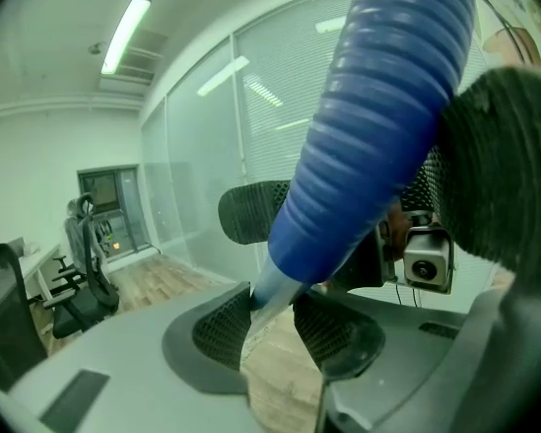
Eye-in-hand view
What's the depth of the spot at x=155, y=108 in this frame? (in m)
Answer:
roughly 1.617 m
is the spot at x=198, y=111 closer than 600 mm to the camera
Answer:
no
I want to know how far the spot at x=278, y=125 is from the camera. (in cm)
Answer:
roughly 85.1 cm
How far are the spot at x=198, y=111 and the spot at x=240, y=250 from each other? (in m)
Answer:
roughly 1.386 m
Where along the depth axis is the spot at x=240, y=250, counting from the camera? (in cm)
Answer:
roughly 131.5 cm
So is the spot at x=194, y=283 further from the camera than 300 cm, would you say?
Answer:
no
